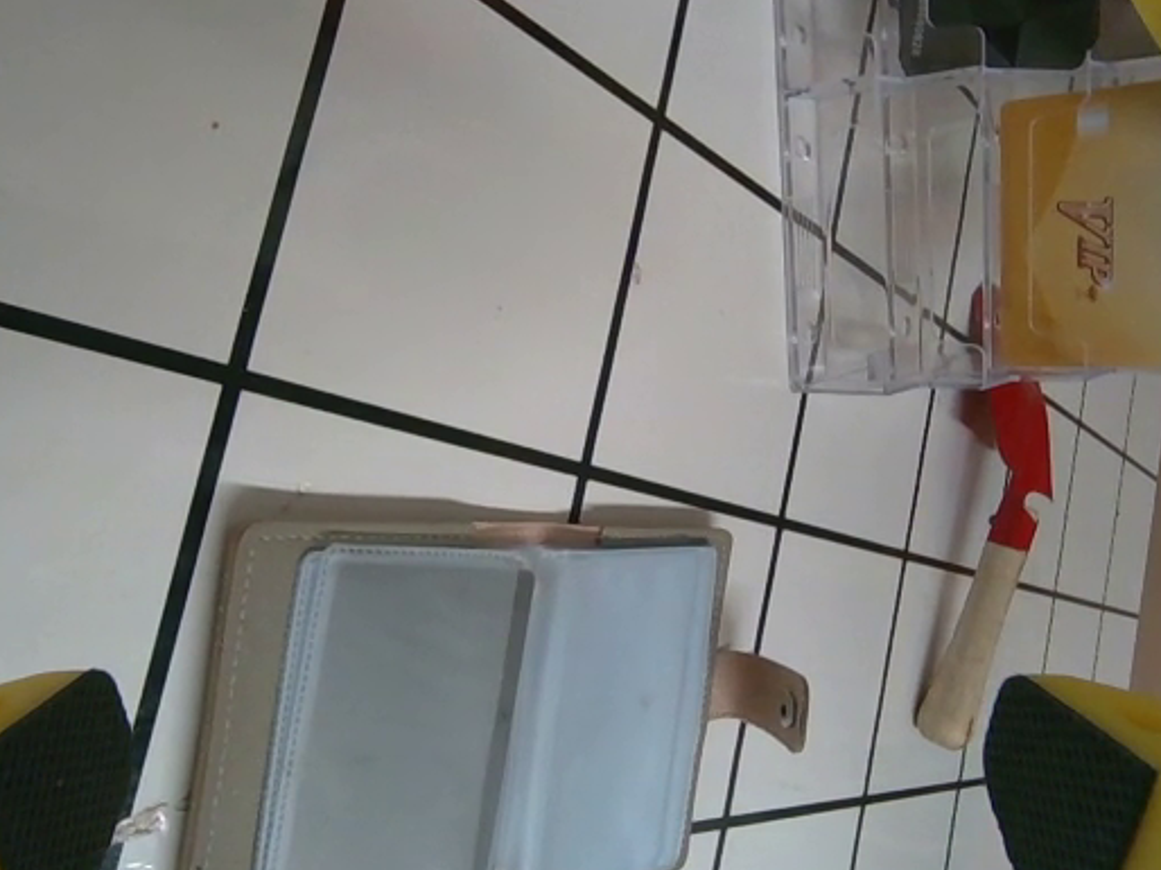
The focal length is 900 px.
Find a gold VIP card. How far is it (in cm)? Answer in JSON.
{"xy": [1098, 168], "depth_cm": 27.8}
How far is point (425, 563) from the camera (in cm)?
19.3
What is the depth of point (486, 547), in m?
0.21
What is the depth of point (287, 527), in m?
0.18
